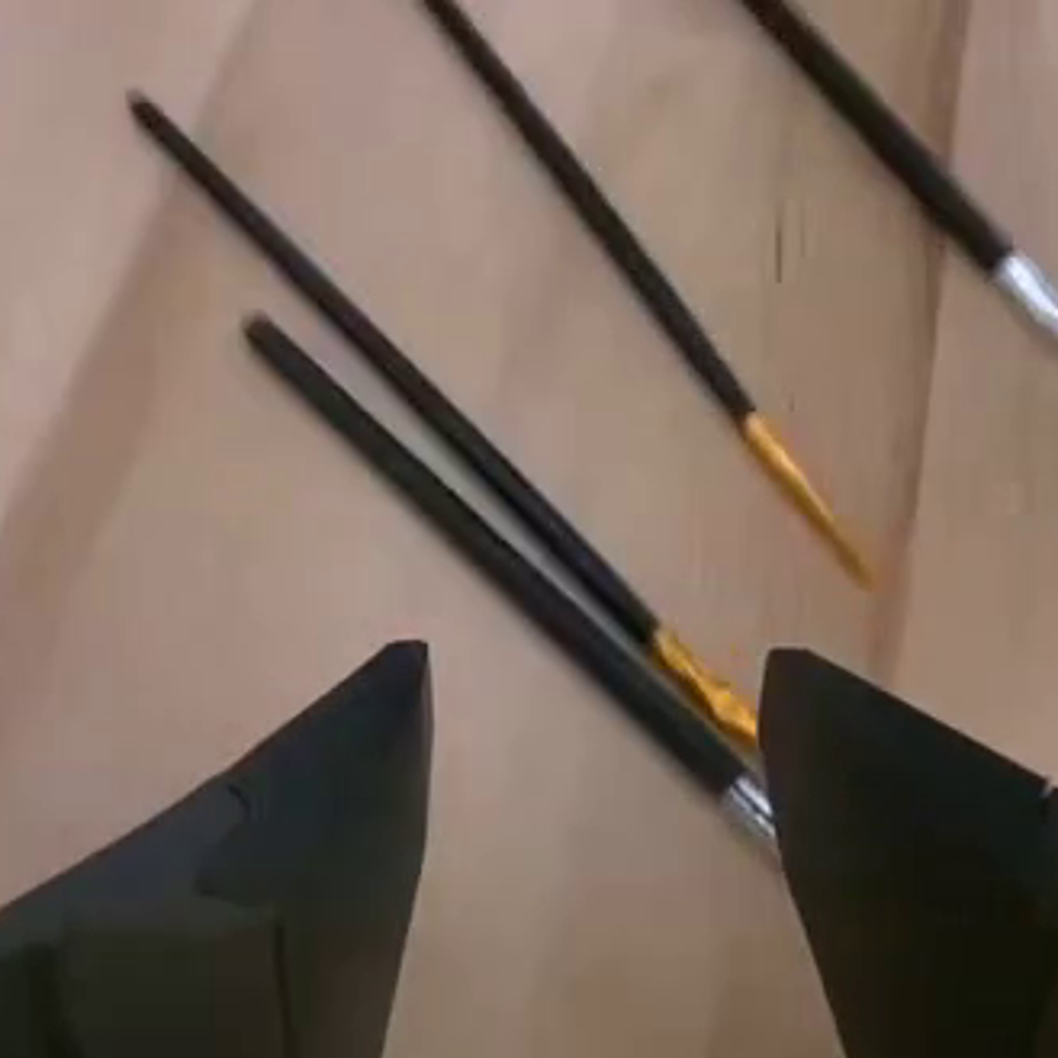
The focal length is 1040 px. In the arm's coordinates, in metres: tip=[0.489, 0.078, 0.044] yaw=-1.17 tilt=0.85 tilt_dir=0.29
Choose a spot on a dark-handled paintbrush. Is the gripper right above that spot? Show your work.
Dark-handled paintbrush: pixel (676, 728)
Spot straight below the gripper: (549, 859)
Gap right in the image ≈ 0.019 m
Gap up in the image ≈ 0.018 m
Image right, in the arm's axes = (cos(yaw), sin(yaw)) = (cos(-1.17), sin(-1.17)) = (0.390, -0.921)
Image up, in the arm's axes = (-sin(yaw), cos(yaw)) = (0.921, 0.390)
Move = gap right × image right + gap up × image up = 0.019 × (0.390, -0.921) + 0.018 × (0.921, 0.390) = (0.024, -0.010) m
Goal = tip + move = (0.489, 0.078) + (0.024, -0.010) = (0.513, 0.068) m
Distance to move = √(0.024² + (-0.010)²) = 0.026 m
Lined up (within 0.02 m)? 0.026 ≥ 0.02, so no
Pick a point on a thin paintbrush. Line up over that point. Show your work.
Thin paintbrush: pixel (599, 213)
Spot straight below the gripper: (549, 859)
Gap right in the image ≈ 0.008 m
Gap up in the image ≈ 0.112 m
Image right, in the arm's axes = (cos(yaw), sin(yaw)) = (cos(-1.17), sin(-1.17)) = (0.390, -0.921)
Image up, in the arm's axes = (-sin(yaw), cos(yaw)) = (0.921, 0.390)
Move = gap right × image right + gap up × image up = 0.008 × (0.390, -0.921) + 0.112 × (0.921, 0.390) = (0.106, 0.036) m
Goal = tip + move = (0.489, 0.078) + (0.106, 0.036) = (0.595, 0.114) m
Distance to move = √(0.106² + 0.036²) = 0.112 m
Lined up already (within 0.02 m)? 0.112 ≥ 0.02, so no
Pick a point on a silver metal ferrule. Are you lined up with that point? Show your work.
Silver metal ferrule: pixel (1021, 278)
Spot straight below the gripper: (549, 859)
Gap right in the image ≈ 0.089 m
Gap up in the image ≈ 0.108 m
Image right, in the arm's axes = (cos(yaw), sin(yaw)) = (cos(-1.17), sin(-1.17)) = (0.390, -0.921)
Image up, in the arm's axes = (-sin(yaw), cos(yaw)) = (0.921, 0.390)
Move = gap right × image right + gap up × image up = 0.089 × (0.390, -0.921) + 0.108 × (0.921, 0.390) = (0.134, -0.040) m
Goal = tip + move = (0.489, 0.078) + (0.134, -0.040) = (0.623, 0.038) m
Distance to move = √(0.134² + (-0.040)²) = 0.140 m
Lined up (within 0.02 m)? 0.140 ≥ 0.02, so no
